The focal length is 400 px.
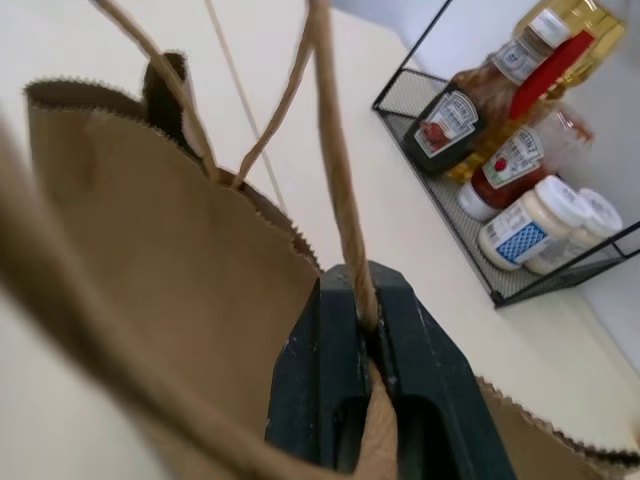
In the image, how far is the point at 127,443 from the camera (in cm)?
17.9

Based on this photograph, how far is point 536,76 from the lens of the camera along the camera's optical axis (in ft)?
1.27

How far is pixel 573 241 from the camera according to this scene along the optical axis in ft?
1.34

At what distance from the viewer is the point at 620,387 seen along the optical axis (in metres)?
0.42

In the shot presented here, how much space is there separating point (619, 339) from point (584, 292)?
0.06m

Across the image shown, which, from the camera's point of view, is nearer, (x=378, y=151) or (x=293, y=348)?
(x=293, y=348)

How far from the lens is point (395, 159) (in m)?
0.47

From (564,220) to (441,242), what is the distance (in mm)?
115

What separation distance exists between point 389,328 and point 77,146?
0.11 m

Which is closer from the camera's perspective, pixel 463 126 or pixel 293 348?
pixel 293 348

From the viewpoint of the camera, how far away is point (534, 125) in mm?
402

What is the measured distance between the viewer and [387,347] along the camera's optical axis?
6.3cm

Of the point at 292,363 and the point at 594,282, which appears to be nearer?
the point at 292,363

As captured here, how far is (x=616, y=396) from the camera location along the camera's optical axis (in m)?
0.41

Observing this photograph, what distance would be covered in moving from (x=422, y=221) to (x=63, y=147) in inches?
14.12

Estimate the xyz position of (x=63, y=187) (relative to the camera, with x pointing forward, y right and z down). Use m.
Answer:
(0.118, -0.077, -0.016)

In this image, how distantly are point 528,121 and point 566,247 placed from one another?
14.1cm

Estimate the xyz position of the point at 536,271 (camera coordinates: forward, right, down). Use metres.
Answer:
(0.451, 0.253, 0.036)

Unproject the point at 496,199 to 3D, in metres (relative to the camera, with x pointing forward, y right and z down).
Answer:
(0.445, 0.204, -0.046)

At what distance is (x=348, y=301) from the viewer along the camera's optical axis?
7.1cm

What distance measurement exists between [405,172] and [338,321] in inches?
16.50
